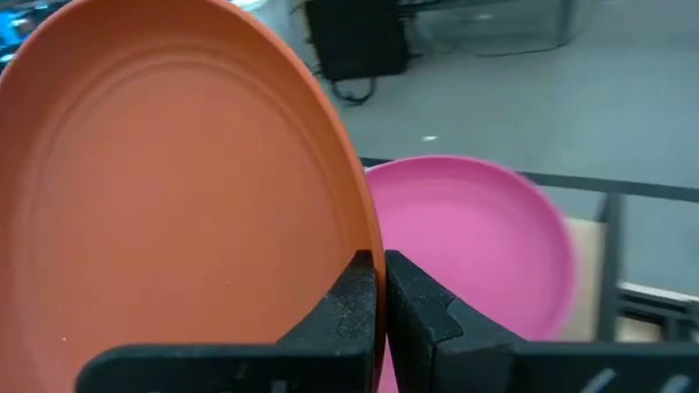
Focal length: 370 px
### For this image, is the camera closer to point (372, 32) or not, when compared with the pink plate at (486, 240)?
No

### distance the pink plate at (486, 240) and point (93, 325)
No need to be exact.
23 centimeters

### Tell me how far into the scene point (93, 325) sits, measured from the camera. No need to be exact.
16 centimeters

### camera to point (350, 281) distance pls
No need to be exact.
8 centimeters

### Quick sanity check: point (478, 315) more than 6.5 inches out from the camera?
No

